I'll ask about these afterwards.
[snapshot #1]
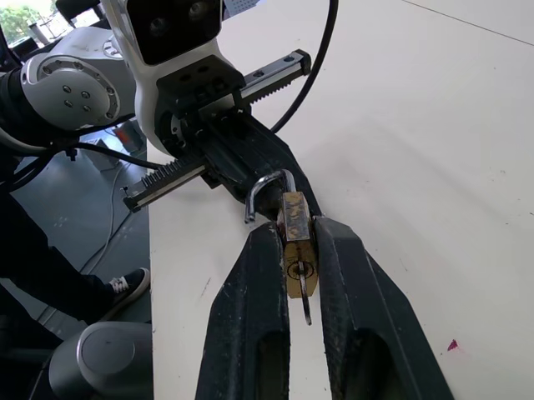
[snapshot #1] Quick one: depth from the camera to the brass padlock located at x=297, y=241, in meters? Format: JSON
{"result_m": 0.090}
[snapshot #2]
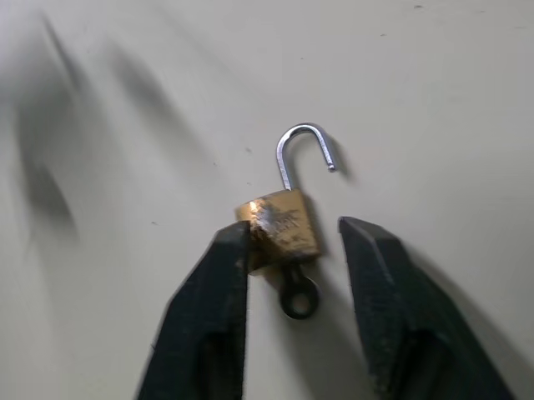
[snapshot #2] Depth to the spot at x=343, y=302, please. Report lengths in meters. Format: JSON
{"result_m": 0.102}
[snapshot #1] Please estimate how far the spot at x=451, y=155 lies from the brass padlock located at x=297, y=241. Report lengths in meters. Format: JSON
{"result_m": 0.199}
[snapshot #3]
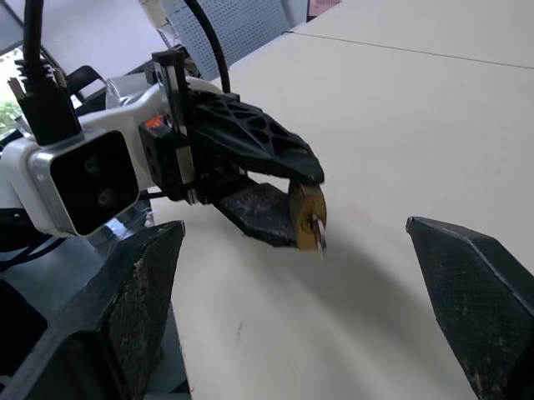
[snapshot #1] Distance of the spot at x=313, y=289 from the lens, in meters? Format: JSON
{"result_m": 0.098}
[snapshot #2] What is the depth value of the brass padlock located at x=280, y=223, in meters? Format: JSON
{"result_m": 0.109}
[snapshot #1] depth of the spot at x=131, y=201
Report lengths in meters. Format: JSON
{"result_m": 0.156}
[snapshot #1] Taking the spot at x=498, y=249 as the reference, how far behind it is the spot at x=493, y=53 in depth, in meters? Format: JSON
{"result_m": 0.116}
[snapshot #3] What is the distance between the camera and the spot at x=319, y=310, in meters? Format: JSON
{"result_m": 0.207}
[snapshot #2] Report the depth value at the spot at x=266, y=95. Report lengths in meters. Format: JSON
{"result_m": 0.142}
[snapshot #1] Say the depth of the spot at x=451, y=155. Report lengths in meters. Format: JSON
{"result_m": 0.237}
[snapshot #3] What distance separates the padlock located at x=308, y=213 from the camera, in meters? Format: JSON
{"result_m": 0.117}
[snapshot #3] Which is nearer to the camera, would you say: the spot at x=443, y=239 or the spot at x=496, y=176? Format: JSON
{"result": "spot at x=443, y=239"}
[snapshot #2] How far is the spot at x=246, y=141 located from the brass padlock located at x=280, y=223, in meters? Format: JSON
{"result_m": 0.044}
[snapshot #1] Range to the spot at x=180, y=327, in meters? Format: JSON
{"result_m": 0.221}
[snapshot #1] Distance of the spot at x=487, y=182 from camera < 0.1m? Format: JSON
{"result": false}
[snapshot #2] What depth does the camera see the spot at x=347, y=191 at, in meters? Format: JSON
{"result_m": 0.114}
